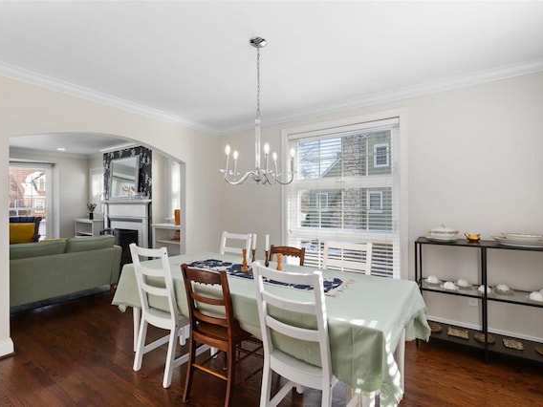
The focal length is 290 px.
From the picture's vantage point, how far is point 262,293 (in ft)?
5.32

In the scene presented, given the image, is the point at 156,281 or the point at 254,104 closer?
the point at 156,281

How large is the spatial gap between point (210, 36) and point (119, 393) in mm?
2673

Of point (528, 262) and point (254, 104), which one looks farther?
point (254, 104)

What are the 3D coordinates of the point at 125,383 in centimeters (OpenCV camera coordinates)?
(-109, 135, 221)

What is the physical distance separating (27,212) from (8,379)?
19.9 ft

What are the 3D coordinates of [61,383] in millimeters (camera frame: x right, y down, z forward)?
(-1575, 1355, 2219)

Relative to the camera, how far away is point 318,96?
3.35 meters

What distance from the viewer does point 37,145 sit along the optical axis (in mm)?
6390

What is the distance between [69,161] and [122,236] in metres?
2.75

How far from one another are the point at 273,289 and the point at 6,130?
9.04 ft

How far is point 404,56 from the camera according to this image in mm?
2450

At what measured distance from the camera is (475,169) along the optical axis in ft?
9.09

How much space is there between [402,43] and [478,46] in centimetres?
62

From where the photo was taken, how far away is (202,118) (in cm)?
426

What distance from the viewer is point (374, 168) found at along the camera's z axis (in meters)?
3.40

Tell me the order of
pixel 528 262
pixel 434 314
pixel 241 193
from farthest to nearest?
pixel 241 193 → pixel 434 314 → pixel 528 262

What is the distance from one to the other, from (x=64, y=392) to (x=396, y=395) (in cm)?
226

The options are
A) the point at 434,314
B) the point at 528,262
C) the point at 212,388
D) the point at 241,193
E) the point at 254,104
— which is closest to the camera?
the point at 212,388

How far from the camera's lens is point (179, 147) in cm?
423

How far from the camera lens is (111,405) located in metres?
1.97

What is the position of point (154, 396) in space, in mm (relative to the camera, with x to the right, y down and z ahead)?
(-816, 1352, 2046)
